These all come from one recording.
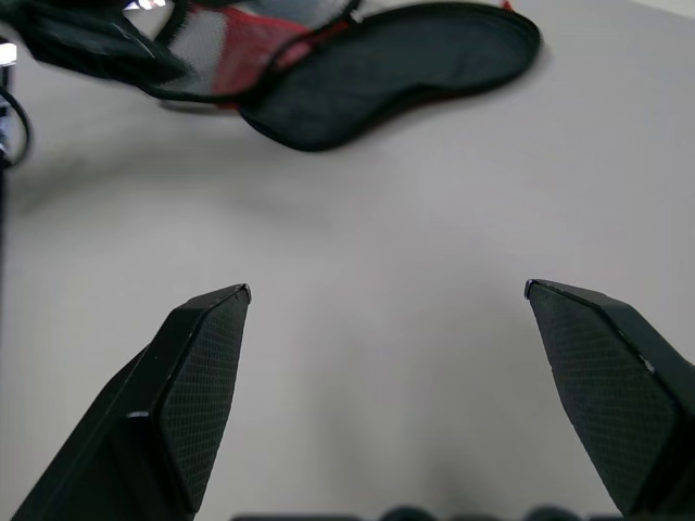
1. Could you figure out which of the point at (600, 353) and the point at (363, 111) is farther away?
the point at (363, 111)
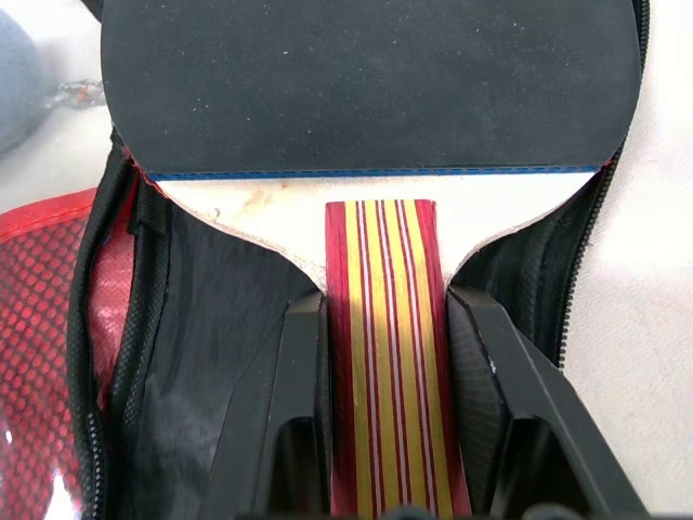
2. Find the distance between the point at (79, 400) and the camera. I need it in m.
0.115 meters
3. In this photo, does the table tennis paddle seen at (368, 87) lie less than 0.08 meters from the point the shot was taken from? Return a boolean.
false
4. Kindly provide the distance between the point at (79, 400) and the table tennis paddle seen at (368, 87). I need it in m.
0.114 meters
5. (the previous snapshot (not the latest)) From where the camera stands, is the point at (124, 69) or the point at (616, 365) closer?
the point at (616, 365)
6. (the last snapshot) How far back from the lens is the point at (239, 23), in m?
0.112 meters
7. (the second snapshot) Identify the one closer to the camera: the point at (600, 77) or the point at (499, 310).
the point at (499, 310)
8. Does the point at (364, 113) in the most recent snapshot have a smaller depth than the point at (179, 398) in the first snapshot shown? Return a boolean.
false
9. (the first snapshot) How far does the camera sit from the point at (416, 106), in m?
0.316 meters
